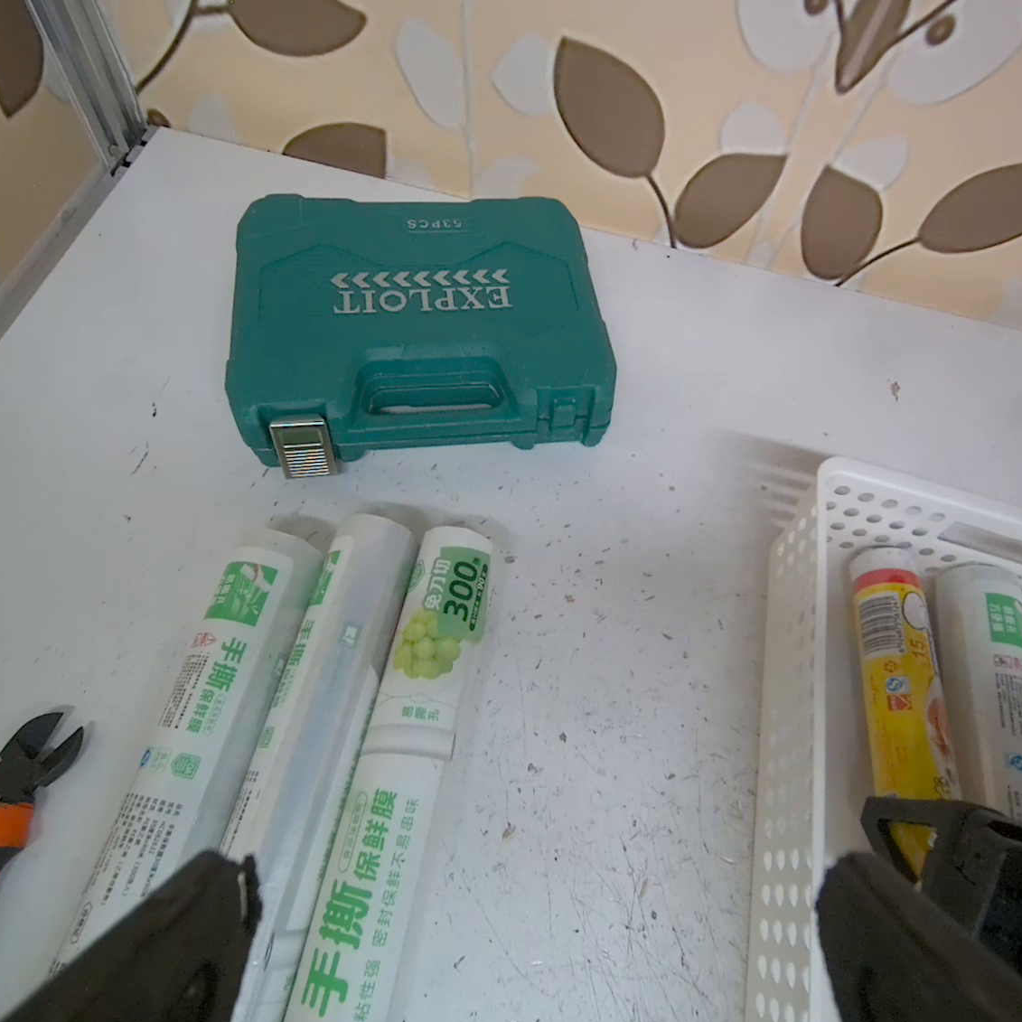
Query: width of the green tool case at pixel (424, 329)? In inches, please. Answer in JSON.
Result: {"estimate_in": 9.4}
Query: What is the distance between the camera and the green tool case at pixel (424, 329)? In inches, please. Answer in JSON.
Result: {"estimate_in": 15.4}
